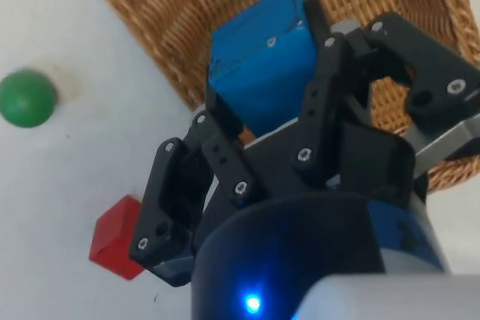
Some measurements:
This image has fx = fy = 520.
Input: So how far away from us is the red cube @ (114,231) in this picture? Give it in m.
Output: 0.472 meters
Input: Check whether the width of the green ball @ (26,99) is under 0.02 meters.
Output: No
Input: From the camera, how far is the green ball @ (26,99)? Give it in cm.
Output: 38.8 centimeters
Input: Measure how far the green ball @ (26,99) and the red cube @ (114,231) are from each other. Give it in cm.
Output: 15.1 centimeters
